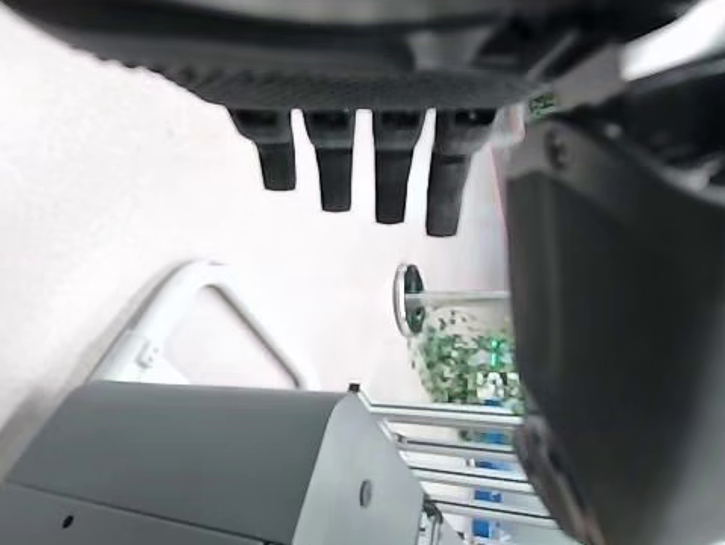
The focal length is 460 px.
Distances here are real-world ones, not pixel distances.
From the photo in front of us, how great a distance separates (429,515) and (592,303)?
2.061ft

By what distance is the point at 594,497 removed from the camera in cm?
7.3

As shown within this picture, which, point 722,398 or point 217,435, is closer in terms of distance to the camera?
point 722,398

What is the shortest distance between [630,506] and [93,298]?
66.8 centimetres

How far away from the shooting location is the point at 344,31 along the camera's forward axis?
0.054 meters

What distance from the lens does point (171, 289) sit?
71.5 centimetres

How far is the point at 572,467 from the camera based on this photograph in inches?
2.96

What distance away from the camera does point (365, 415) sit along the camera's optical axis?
462mm

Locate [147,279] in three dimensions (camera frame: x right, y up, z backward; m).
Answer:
(-0.320, -0.009, -0.685)

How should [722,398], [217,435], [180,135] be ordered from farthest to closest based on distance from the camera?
[180,135]
[217,435]
[722,398]

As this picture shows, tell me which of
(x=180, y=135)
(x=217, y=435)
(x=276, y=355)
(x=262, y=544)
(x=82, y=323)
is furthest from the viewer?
(x=276, y=355)

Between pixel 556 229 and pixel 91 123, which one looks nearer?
pixel 556 229

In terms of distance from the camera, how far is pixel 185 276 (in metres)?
0.740

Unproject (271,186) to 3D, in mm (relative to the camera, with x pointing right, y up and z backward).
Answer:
(-34, 32, -169)

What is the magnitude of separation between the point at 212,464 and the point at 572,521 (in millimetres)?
396

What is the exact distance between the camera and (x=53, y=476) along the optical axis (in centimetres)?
47.1

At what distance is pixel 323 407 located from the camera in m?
0.422

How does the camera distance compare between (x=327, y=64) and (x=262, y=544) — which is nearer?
(x=327, y=64)

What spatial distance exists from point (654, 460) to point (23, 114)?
67.9 centimetres

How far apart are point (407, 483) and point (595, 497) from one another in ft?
1.704

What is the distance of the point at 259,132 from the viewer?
0.387 ft

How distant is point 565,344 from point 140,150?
0.737 m

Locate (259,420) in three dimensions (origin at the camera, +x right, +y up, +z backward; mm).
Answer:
(-96, -137, -435)
